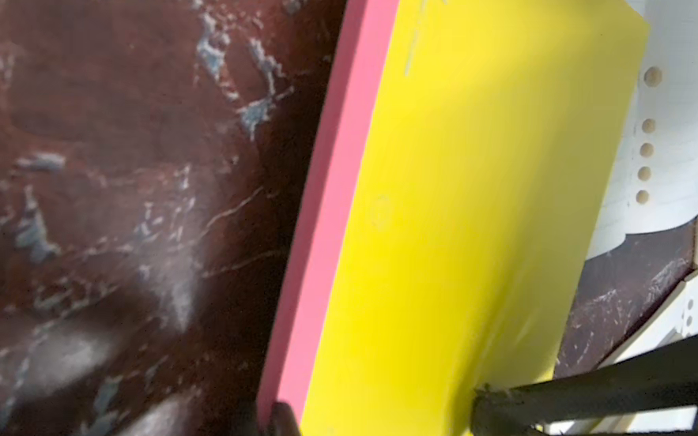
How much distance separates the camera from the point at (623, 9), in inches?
Around 7.7 in

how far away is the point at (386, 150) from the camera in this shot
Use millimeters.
Around 116 mm

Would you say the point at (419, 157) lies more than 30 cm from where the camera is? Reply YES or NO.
NO

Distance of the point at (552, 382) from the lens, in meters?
Around 0.177 m

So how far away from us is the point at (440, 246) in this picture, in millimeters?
Around 144 mm

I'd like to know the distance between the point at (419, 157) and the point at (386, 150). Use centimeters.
Around 1.2 cm

